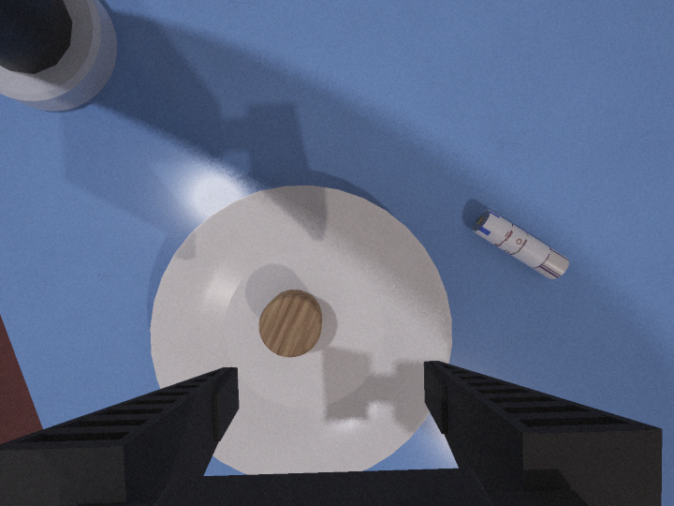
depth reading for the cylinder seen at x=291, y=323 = 21.6 cm
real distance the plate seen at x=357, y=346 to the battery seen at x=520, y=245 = 13.2 cm
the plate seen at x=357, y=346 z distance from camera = 24.6 cm
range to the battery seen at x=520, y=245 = 23.2 cm
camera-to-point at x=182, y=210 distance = 24.4 cm
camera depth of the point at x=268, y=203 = 22.6 cm
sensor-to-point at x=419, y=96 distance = 24.5 cm
